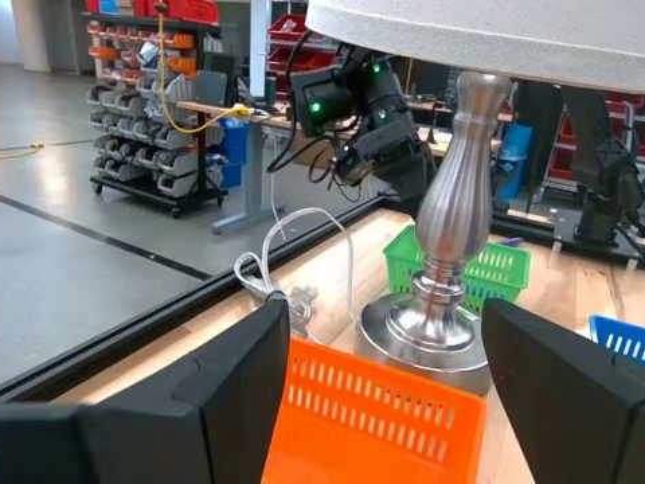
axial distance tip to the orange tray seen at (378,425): 14 cm
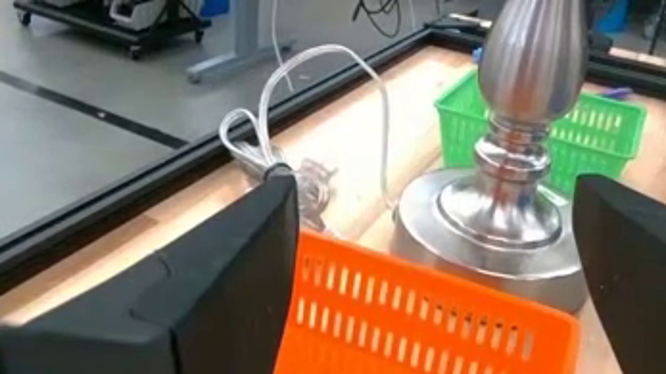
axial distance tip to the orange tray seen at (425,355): 14 cm
